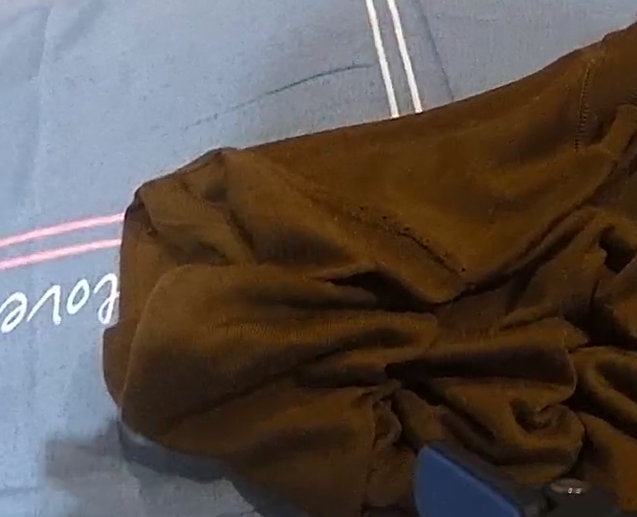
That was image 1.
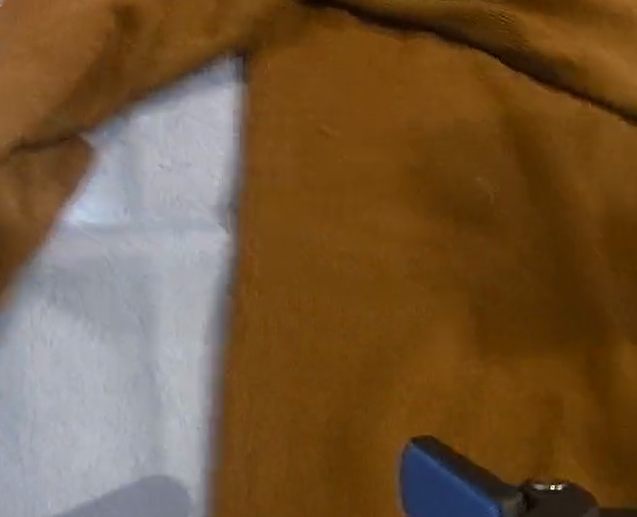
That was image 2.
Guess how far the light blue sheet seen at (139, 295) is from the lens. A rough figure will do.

21 cm.

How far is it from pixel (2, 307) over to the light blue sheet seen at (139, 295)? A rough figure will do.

4 cm.

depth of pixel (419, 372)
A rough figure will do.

22 cm.

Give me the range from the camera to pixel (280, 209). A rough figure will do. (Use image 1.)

32 cm.

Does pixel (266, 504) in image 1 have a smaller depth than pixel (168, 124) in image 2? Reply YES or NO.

NO.

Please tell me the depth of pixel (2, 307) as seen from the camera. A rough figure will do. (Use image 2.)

19 cm.

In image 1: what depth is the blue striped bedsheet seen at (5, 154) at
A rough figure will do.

39 cm.

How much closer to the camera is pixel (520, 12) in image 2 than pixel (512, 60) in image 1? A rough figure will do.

11 cm.

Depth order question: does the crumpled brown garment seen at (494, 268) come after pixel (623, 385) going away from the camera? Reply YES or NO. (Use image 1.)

YES.

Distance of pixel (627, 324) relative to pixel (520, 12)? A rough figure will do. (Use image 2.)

13 cm.

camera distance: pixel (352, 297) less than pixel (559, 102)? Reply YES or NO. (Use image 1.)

YES.

